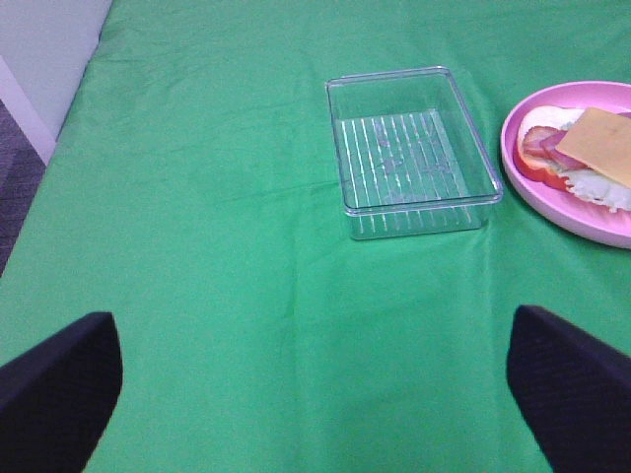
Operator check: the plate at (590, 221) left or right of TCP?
Right
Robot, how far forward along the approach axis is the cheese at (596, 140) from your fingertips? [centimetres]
33.0 cm
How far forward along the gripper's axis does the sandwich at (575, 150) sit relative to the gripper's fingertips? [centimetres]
32.6 cm
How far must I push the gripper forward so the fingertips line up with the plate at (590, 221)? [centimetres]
29.4 cm
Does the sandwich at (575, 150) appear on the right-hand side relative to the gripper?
Yes
